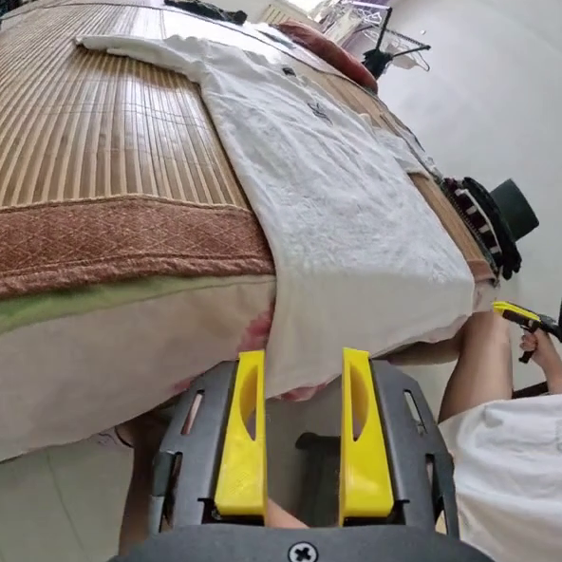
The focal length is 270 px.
From where this photo was taken, how far away is the point at <471, 210>? No need to be exact.
1069 mm or so.
How far away does the point at <294, 124> sit from the point where this was shot? No need to be exact.
Depth: 525 mm.
Estimate the distance from the camera to the point at <96, 182>. No need to be exact.
Its depth is about 198 mm.
how far away is the point at <474, 160> from the camera in this shot
No need to be exact.
Its depth is about 2527 mm.
Please compute the straight-line distance between the point at <196, 124> and the point at <294, 124>. No need to be exact.
It's about 261 mm.
how much further back is the point at <497, 145> compared to the point at <146, 137>
No need to be exact.
2033 mm, approximately.
